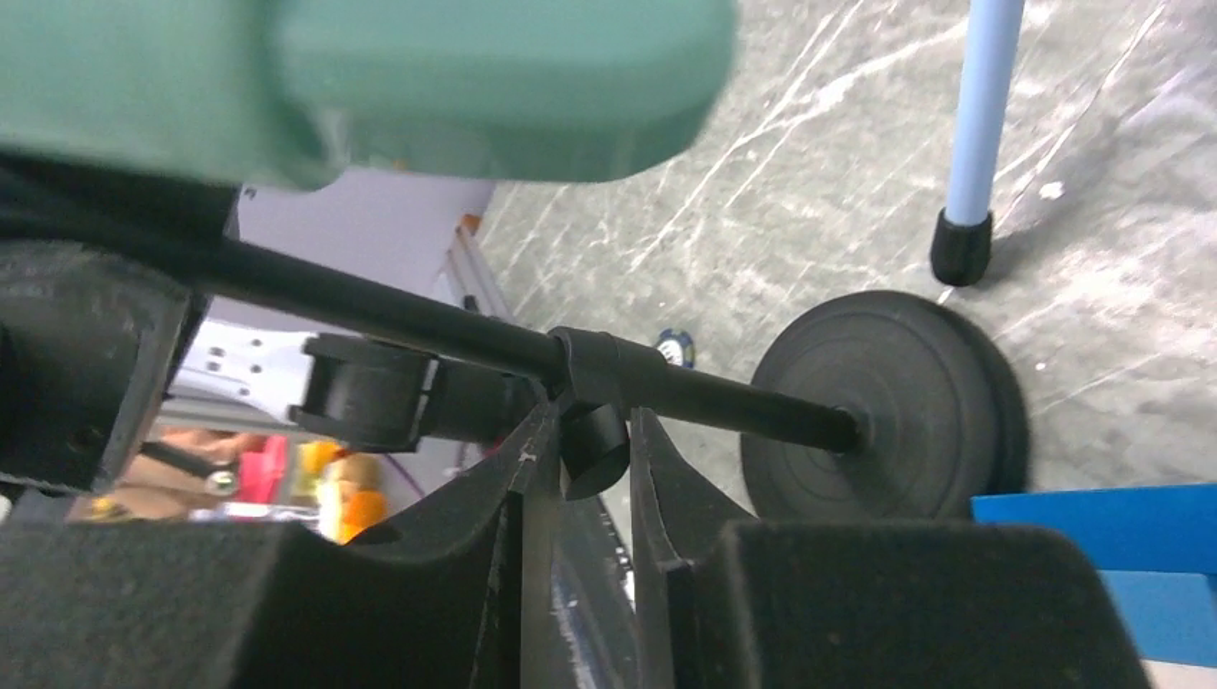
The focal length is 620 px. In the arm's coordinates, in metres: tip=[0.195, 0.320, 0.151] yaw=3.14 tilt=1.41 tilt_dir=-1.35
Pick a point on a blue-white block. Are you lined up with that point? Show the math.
Blue-white block: pixel (1143, 530)
Going straight down, the gripper lands at: (595, 419)
Error right in the picture ≈ 0.069 m
Error up in the picture ≈ -0.025 m
Picture right, in the arm's axes = (cos(yaw), sin(yaw)) = (cos(3.14), sin(3.14)) = (-1.000, 0.002)
Picture up, in the arm's axes = (-sin(yaw), cos(yaw)) = (-0.002, -1.000)
Move = error right · picture right + error up · picture up = 0.069 · (-1.000, 0.002) + (-0.025) · (-0.002, -1.000) = (-0.069, 0.025) m
Target = tip + move = (0.195, 0.320) + (-0.069, 0.025) = (0.126, 0.345) m
Length of the move = √((-0.069)² + 0.025²) = 0.073 m
Lined up (within 0.02 m)? 0.073 ≥ 0.02, so no
